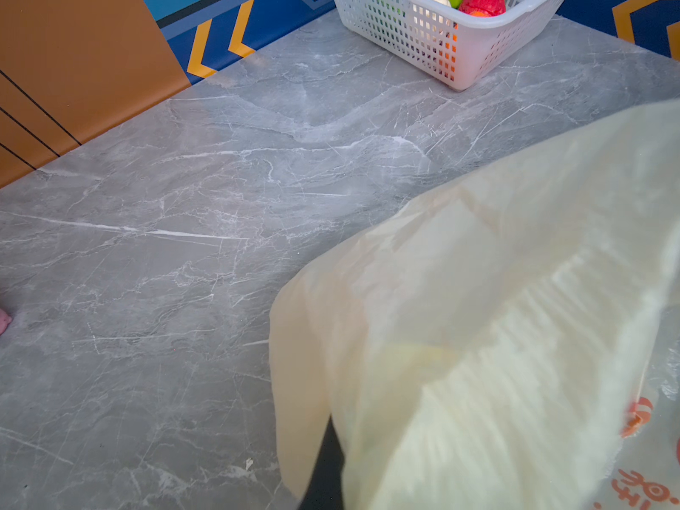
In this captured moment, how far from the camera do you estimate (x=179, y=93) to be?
0.487m

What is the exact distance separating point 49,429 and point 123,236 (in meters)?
0.195

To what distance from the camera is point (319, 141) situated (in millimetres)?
398

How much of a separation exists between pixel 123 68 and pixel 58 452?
19.25 inches

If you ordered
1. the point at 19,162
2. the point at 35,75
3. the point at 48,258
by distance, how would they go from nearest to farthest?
the point at 48,258 → the point at 35,75 → the point at 19,162

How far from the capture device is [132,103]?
1.623 feet

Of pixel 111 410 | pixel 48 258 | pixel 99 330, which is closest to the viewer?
pixel 111 410

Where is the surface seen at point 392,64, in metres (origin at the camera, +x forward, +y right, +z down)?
(0.454, 0.085, -0.288)

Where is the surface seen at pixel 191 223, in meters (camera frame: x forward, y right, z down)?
(0.362, -0.184, -0.037)

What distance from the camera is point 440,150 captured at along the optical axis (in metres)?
0.363

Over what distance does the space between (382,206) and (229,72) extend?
0.376 meters

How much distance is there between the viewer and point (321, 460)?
0.072m

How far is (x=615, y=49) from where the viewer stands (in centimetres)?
40.5

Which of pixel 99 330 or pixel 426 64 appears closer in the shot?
pixel 99 330

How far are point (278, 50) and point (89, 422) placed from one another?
1.815 feet

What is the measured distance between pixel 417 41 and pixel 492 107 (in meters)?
0.138

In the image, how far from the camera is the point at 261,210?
35.7 cm

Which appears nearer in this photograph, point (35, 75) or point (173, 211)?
point (173, 211)

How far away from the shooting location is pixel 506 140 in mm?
357

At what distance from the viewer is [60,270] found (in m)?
0.355

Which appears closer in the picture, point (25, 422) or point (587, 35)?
point (25, 422)

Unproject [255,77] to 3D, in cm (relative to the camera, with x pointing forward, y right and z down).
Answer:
(48.3, -14.1, -28.1)

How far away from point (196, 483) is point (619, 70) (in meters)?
0.680
